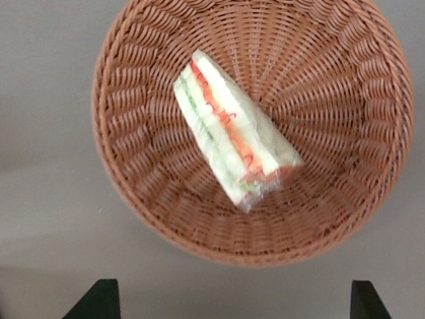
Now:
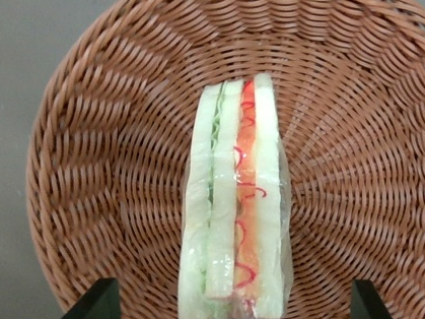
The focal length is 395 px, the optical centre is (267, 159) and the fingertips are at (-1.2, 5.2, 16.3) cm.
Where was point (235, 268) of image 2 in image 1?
[243, 160]
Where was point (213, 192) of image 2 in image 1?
[210, 133]
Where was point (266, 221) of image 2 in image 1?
[243, 127]
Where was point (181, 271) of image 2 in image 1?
[219, 180]
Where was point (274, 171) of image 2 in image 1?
[232, 99]
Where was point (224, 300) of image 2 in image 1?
[245, 177]
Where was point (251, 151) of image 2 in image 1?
[214, 98]
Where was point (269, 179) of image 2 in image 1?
[232, 105]
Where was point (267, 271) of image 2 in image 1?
[256, 149]
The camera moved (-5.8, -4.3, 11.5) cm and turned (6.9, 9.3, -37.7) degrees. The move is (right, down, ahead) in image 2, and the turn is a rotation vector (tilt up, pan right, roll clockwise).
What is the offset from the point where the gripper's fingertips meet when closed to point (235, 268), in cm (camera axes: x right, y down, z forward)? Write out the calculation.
Match in image 1: (243, 160)
Lens distortion: small
With the camera's turn undone = (243, 160) rotated by (-6.9, -9.3, 37.7) degrees = (171, 169)
Parallax in y = 169 - 268 = -99 px
Pixels from centre = 169 - 159 = 10 px
Depth = (focal length · move down - pixels from centre · move ahead) / parallax = (395 · (-4.3) - 10 · 11.5) / (-99) = (-1698.5 - 115) / (-99) = -1813.5 / (-99) = 18.3 cm
Right of the camera = (x - centre x) · depth / focal length = (235 - 267) · 18.3 / 395 = -1.5 cm
Down from the camera = (y - centre y) · depth / focal length = (268 - 159) · 18.3 / 395 = 5.0 cm
From the fingertips = (right, down, depth) - fingertips = (-1.5, 5.0, 18.3) - (-1.2, 5.2, 16.3) = (-0.3, -0.2, 2.0) cm
Between the fingers? no
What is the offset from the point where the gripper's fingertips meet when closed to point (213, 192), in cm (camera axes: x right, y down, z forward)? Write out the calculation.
Match in image 1: (210, 133)
Lens distortion: small
With the camera's turn undone = (210, 133) rotated by (-6.9, -9.3, 37.7) degrees = (161, 126)
Parallax in y = 126 - 192 = -66 px
Pixels from centre = 126 - 159 = -33 px
Depth = (focal length · move down - pixels from centre · move ahead) / parallax = (395 · (-4.3) - (-33) · 11.5) / (-66) = (-1698.5 - (-379.5)) / (-66) = -1319 / (-66) = 20.0 cm
Right of the camera = (x - centre x) · depth / focal length = (213 - 267) · 20.0 / 395 = -2.7 cm
Down from the camera = (y - centre y) · depth / focal length = (192 - 159) · 20.0 / 395 = 1.7 cm
From the fingertips = (right, down, depth) - fingertips = (-2.7, 1.7, 20.0) - (-1.2, 5.2, 16.3) = (-1.5, -3.5, 3.7) cm
Between the fingers? no
